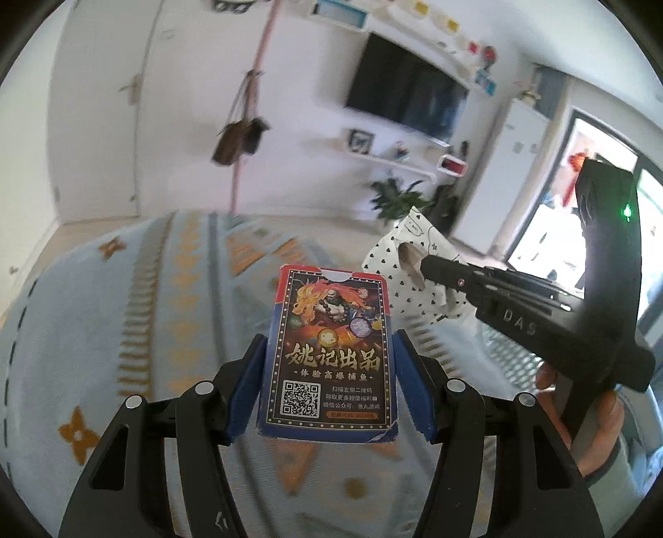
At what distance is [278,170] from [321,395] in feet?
5.682

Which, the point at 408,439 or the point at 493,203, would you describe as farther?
the point at 493,203

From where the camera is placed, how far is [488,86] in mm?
1549

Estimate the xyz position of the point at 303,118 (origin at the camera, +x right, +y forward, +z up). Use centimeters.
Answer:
(-18.6, 141.7, 99.6)

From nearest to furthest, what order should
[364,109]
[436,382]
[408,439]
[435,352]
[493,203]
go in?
[436,382], [408,439], [435,352], [364,109], [493,203]

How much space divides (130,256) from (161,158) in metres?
1.496

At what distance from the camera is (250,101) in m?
1.058

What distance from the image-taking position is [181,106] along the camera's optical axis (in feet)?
3.479

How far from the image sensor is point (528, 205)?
2.022 meters

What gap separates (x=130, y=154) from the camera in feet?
3.593

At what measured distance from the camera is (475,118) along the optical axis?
1798mm

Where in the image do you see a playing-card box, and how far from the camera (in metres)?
(330,352), 0.105 metres

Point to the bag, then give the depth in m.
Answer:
(414, 277), 0.180 m

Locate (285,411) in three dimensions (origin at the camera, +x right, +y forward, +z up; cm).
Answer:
(-1.8, 8.7, -5.3)

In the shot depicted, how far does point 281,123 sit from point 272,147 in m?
0.175

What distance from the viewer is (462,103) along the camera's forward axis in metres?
1.609

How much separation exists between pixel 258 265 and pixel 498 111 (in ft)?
9.451

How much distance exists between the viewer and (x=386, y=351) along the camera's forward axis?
109 mm

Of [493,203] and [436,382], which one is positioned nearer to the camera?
[436,382]
